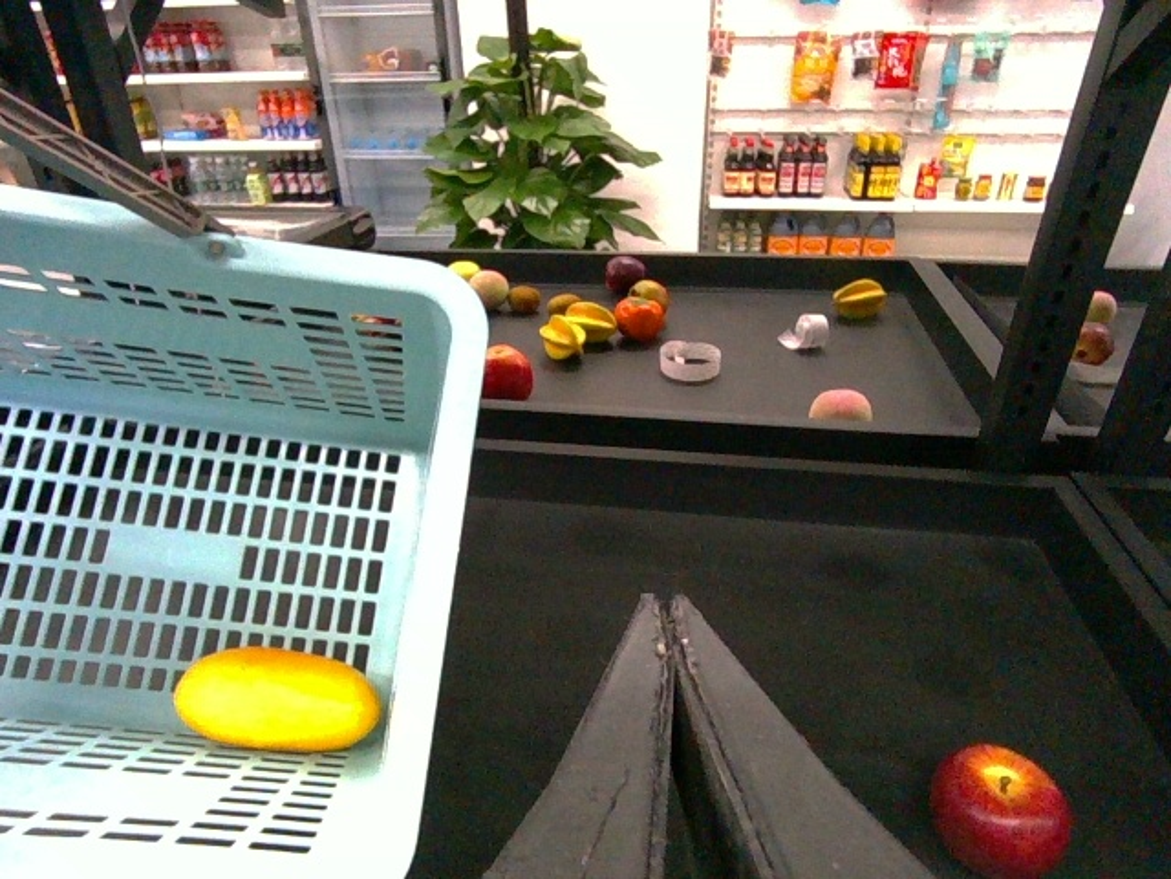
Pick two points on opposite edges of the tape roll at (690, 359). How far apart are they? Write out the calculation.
Actual size ≈ 9.3 cm
Edges: (659, 362), (719, 362)
Size in pixels = 719 − 659 = 60 px
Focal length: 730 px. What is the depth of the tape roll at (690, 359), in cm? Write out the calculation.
Distance from the camera = focal length × actual size / size in pixels = 730 × 9.3 / 60 = 113.2 cm
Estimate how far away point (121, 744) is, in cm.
41.9
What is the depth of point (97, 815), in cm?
32.2
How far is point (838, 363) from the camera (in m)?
1.145
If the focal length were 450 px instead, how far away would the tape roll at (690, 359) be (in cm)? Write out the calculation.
Distance from the camera = focal length × actual size / size in pixels = 450 × 9.3 / 60 = 69.8 cm
